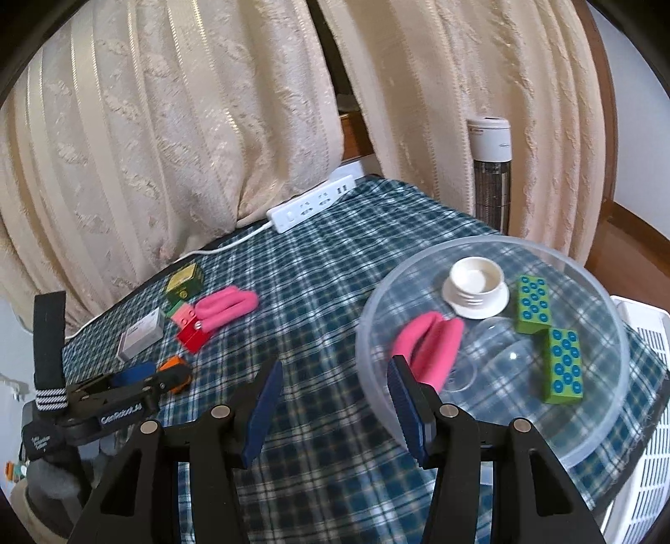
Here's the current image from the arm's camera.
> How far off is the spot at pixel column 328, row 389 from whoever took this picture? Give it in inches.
About 7.8 in from the camera.
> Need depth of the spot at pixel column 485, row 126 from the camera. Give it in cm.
It's about 39.4 cm away.
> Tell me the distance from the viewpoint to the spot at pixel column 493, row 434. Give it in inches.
It's 2.6 in away.
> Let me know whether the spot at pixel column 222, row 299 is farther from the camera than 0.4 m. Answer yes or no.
No
